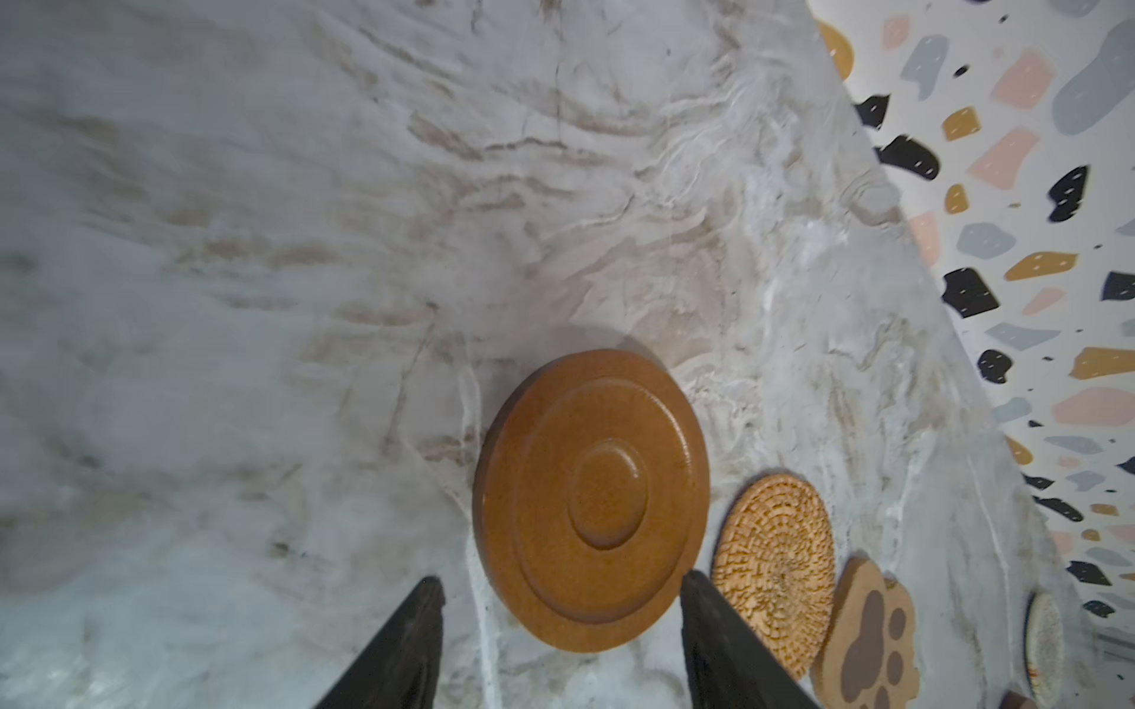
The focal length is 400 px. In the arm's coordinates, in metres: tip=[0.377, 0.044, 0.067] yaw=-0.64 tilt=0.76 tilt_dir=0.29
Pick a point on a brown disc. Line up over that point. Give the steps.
Brown disc: pixel (593, 468)
Spot straight below the gripper: (485, 548)
Offset right in the picture ≈ 0.045 m
Offset up in the picture ≈ 0.022 m
Picture right, in the arm's axes = (cos(yaw), sin(yaw)) = (cos(-0.64), sin(-0.64)) = (0.802, -0.597)
Picture up, in the arm's axes = (-sin(yaw), cos(yaw)) = (0.597, 0.802)
Move = offset right × picture right + offset up × picture up = 0.045 × (0.802, -0.597) + 0.022 × (0.597, 0.802) = (0.049, -0.009) m
Goal = tip + move = (0.377, 0.044) + (0.049, -0.009) = (0.426, 0.035) m
Distance to move = √(0.049² + (-0.009)²) = 0.050 m
Lined up before moving (within 0.02 m)? 0.050 ≥ 0.02, so no
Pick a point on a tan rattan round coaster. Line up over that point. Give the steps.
Tan rattan round coaster: pixel (774, 562)
Spot straight below the gripper: (485, 548)
Offset right in the picture ≈ 0.167 m
Offset up in the picture ≈ -0.032 m
Picture right, in the arm's axes = (cos(yaw), sin(yaw)) = (cos(-0.64), sin(-0.64)) = (0.802, -0.597)
Picture up, in the arm's axes = (-sin(yaw), cos(yaw)) = (0.597, 0.802)
Move = offset right × picture right + offset up × picture up = 0.167 × (0.802, -0.597) + (-0.032) × (0.597, 0.802) = (0.115, -0.125) m
Goal = tip + move = (0.377, 0.044) + (0.115, -0.125) = (0.492, -0.081) m
Distance to move = √(0.115² + (-0.125)²) = 0.170 m
Lined up before moving (within 0.02 m)? 0.170 ≥ 0.02, so no
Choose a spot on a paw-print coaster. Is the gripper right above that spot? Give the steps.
Paw-print coaster: pixel (865, 673)
Spot straight below the gripper: (485, 548)
Offset right in the picture ≈ 0.256 m
Offset up in the picture ≈ -0.108 m
Picture right, in the arm's axes = (cos(yaw), sin(yaw)) = (cos(-0.64), sin(-0.64)) = (0.802, -0.597)
Picture up, in the arm's axes = (-sin(yaw), cos(yaw)) = (0.597, 0.802)
Move = offset right × picture right + offset up × picture up = 0.256 × (0.802, -0.597) + (-0.108) × (0.597, 0.802) = (0.141, -0.239) m
Goal = tip + move = (0.377, 0.044) + (0.141, -0.239) = (0.518, -0.195) m
Distance to move = √(0.141² + (-0.239)²) = 0.277 m
Lined up (within 0.02 m)? 0.277 ≥ 0.02, so no
